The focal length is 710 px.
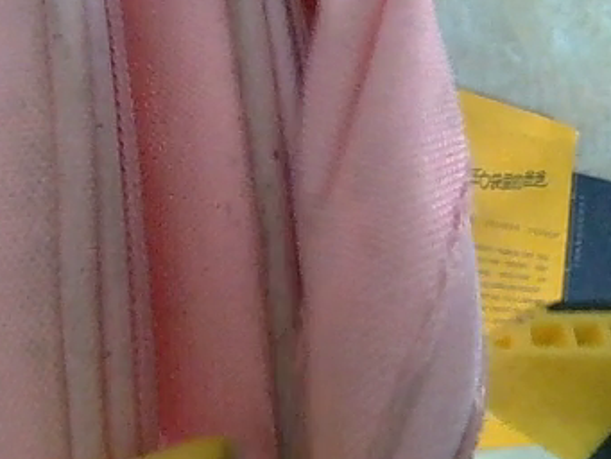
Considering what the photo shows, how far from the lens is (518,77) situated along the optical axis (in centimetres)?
46.4

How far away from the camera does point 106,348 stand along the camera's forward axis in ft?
0.33

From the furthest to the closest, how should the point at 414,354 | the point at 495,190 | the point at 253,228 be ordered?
the point at 495,190
the point at 253,228
the point at 414,354

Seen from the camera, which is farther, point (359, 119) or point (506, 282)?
point (506, 282)

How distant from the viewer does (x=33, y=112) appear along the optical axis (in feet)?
0.33

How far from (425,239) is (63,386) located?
0.191 feet

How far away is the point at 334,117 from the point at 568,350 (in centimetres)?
15.4

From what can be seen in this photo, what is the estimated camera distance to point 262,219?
0.10 meters

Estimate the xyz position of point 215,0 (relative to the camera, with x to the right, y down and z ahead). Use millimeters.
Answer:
(-13, -32, 99)

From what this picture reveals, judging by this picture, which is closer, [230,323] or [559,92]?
[230,323]

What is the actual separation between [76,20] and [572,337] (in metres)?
0.17

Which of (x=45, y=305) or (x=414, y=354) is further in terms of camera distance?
(x=45, y=305)

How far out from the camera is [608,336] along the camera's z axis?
0.708ft

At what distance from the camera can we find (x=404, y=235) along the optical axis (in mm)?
78

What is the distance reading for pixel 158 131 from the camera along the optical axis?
0.10 metres

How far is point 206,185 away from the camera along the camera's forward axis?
101mm

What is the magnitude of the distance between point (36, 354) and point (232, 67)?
1.97 inches

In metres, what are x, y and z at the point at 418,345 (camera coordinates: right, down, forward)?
(0.012, 0.012, 0.075)

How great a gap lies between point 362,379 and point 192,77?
0.05 metres

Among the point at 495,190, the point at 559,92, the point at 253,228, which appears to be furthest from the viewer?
the point at 559,92

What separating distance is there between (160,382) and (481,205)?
34.2cm

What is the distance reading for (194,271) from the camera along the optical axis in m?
0.10

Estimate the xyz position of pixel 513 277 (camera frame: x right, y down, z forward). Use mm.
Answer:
(129, 29, 440)
